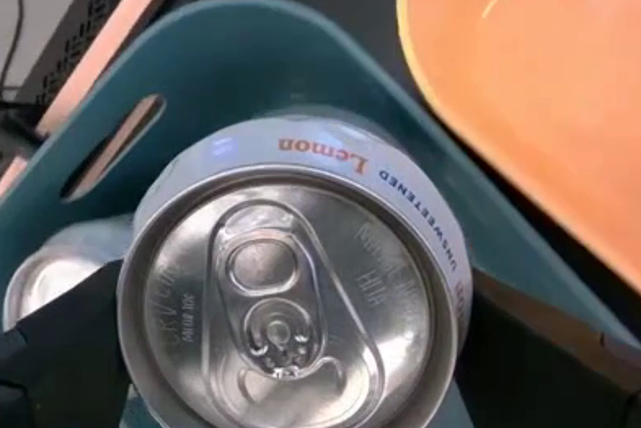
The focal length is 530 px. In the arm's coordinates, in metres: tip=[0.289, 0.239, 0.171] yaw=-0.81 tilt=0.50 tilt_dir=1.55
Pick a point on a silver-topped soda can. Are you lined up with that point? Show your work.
Silver-topped soda can: pixel (294, 283)
Where the gripper would land: (291, 290)
Offset right in the picture ~ 0.006 m
Offset up in the picture ~ 0.005 m
Picture right, in the arm's axes = (cos(yaw), sin(yaw)) = (cos(-0.81), sin(-0.81)) = (0.689, -0.724)
Picture up, in the arm's axes = (-sin(yaw), cos(yaw)) = (0.724, 0.689)
Move = offset right * picture right + offset up * picture up = 0.006 * (0.689, -0.724) + 0.005 * (0.724, 0.689) = (0.008, -0.001) m
Goal = tip + move = (0.289, 0.239) + (0.008, -0.001) = (0.297, 0.238) m
Length of the move = sqrt(0.008**2 + (-0.001)**2) = 0.008 m
Lined up (within 0.02 m)? 0.008 < 0.02, so yes
